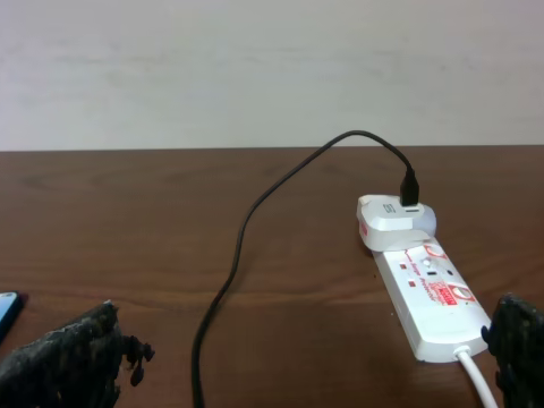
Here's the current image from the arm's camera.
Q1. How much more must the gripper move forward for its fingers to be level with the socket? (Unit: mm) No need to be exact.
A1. About 177 mm.

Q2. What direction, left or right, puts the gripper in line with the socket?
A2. Right.

